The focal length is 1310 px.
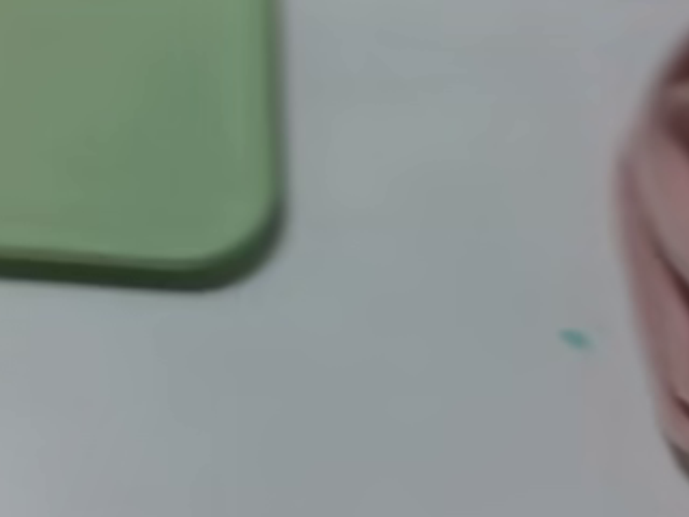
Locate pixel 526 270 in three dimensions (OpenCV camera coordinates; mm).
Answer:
(56, 4, 404)

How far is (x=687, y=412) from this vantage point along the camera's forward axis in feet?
1.238

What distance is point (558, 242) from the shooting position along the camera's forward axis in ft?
1.350

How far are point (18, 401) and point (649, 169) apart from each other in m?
0.203

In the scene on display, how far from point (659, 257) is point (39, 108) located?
19.4cm

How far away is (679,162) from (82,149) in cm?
18.4

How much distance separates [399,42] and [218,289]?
116 millimetres

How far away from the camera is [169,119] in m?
0.407

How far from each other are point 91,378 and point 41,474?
0.030m

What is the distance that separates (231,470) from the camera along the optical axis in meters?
0.356

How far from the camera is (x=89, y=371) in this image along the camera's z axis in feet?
1.192

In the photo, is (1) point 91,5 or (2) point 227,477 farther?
(1) point 91,5

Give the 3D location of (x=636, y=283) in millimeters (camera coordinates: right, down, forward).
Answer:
(89, 7, 404)

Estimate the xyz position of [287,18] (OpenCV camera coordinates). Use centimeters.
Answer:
(-1.9, -8.1, 43.8)

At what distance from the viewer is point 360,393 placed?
0.374m

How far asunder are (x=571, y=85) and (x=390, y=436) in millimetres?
147

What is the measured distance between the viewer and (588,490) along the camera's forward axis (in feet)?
1.218

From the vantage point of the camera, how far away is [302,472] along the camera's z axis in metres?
0.359

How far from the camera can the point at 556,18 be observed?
45.8cm
